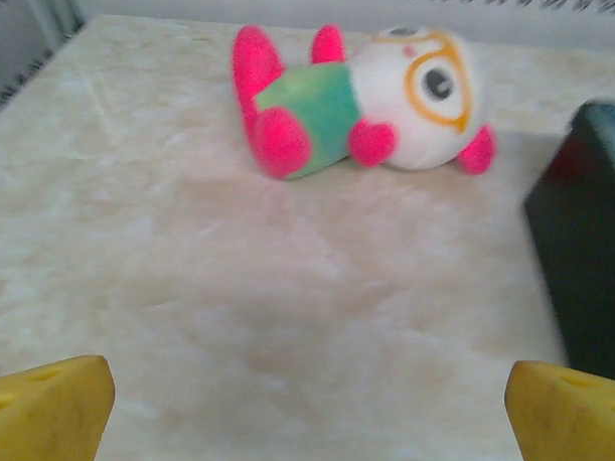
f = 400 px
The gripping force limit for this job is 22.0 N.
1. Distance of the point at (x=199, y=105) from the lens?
36.9 cm
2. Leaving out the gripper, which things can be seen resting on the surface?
a plush toy and a dark box-like object
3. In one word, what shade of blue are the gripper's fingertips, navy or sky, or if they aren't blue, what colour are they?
Yellow
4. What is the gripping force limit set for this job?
22.0 N
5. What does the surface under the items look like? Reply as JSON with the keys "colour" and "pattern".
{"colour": "beige", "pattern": "marbled"}
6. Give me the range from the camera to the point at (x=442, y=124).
26.5 cm
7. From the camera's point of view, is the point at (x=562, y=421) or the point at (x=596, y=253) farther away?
The point at (x=596, y=253)
